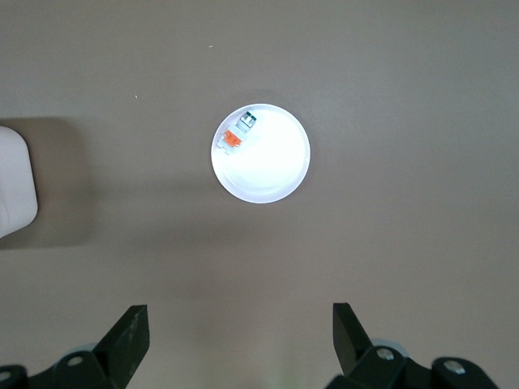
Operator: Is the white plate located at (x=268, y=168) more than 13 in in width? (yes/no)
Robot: No
